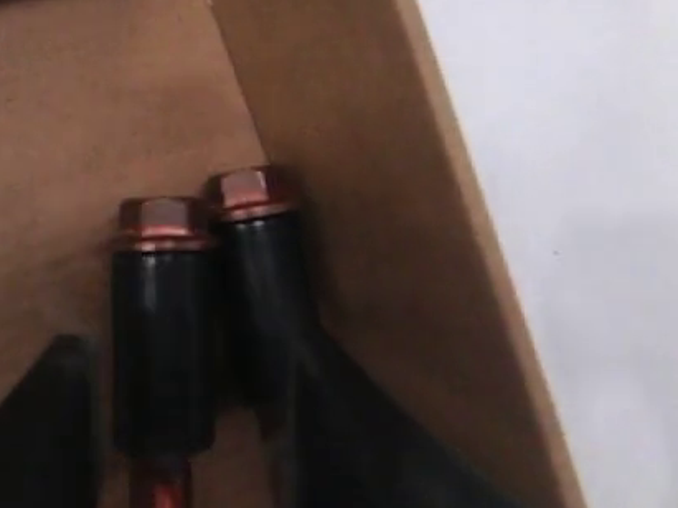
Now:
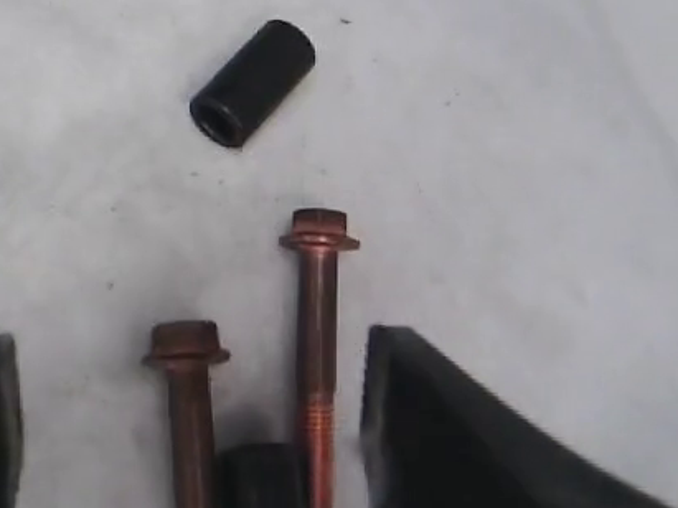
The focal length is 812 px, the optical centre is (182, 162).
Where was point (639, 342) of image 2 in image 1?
out of view
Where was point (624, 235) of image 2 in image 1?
out of view
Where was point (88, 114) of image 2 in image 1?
out of view
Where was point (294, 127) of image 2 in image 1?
out of view
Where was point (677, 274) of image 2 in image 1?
out of view
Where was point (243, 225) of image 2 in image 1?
out of view
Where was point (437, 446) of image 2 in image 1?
on the gripper
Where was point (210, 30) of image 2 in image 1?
out of view
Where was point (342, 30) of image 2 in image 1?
out of view
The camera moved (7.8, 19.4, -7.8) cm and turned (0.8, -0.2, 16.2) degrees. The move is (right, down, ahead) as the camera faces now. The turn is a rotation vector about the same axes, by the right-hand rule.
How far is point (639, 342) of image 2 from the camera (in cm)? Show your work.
Same point in image 1: out of view, so can't triangulate
Depth ≈ 26.0 cm
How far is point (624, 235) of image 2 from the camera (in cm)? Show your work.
Same point in image 1: out of view, so can't triangulate
Depth ≈ 27.1 cm
